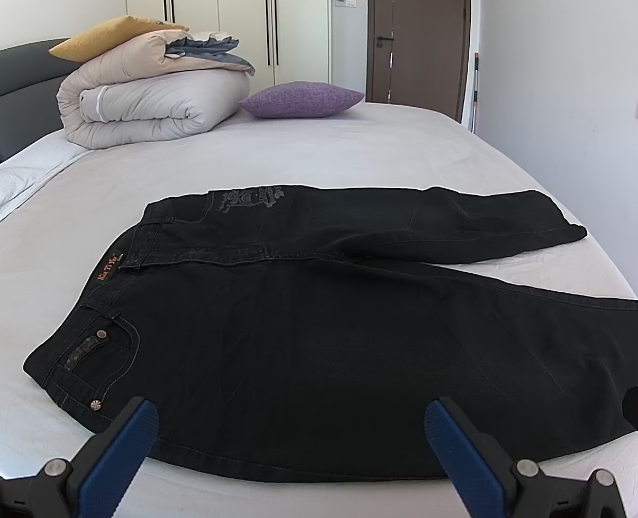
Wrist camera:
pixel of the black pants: (x=317, y=350)
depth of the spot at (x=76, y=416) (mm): 189
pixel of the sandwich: sandwich not visible
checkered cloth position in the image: can't see any checkered cloth
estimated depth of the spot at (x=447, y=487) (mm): 172
